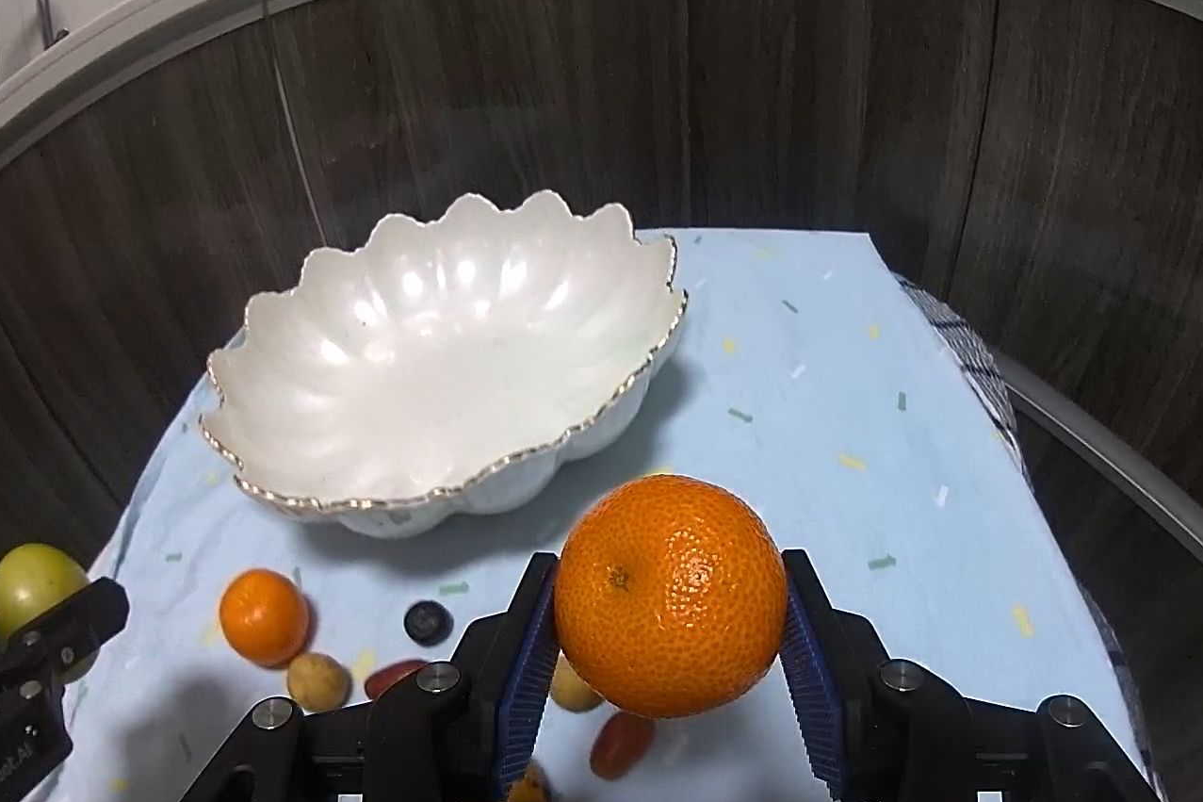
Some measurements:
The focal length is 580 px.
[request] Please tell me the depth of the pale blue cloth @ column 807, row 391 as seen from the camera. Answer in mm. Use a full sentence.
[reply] The z-distance from the camera to the pale blue cloth @ column 807, row 391 is 326 millimetres.
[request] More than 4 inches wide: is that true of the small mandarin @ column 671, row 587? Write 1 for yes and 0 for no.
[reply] 0
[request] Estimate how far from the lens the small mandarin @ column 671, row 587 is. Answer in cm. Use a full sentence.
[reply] The small mandarin @ column 671, row 587 appears at a camera distance of 9.2 centimetres.
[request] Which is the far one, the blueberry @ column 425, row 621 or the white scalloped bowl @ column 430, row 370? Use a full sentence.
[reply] Checking the blueberry @ column 425, row 621 against the white scalloped bowl @ column 430, row 370, the farther from the camera turns out to be the white scalloped bowl.
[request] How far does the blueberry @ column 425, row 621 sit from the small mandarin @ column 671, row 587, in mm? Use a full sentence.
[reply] The 3D distance between the small mandarin @ column 671, row 587 and the blueberry @ column 425, row 621 comes to 176 millimetres.
